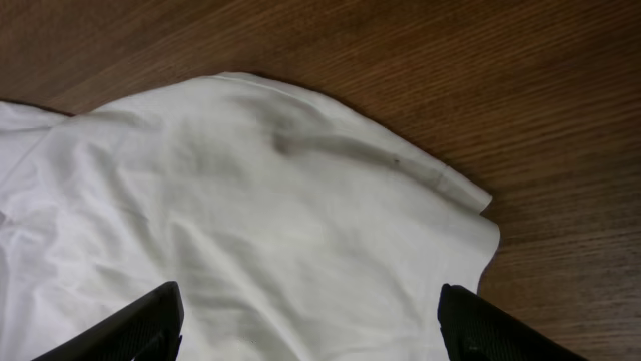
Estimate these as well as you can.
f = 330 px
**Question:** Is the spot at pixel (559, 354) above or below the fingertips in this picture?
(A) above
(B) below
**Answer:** (B)

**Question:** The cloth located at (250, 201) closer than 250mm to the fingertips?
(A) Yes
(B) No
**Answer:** (A)

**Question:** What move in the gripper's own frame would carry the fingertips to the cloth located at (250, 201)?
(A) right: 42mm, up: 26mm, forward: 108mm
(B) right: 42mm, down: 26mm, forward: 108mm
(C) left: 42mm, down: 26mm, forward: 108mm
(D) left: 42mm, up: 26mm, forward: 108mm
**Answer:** (C)

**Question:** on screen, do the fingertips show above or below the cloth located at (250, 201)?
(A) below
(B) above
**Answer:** (A)

